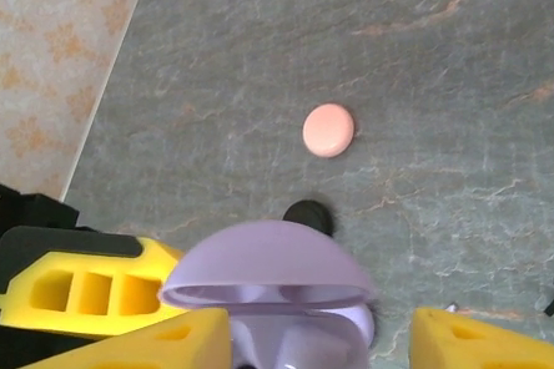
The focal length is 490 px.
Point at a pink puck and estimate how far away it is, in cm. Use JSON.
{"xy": [328, 130], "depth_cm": 43.9}
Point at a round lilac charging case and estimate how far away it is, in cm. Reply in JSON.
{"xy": [295, 293], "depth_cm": 11.1}
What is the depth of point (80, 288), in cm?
12.7
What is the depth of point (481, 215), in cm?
37.3
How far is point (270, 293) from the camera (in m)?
0.111
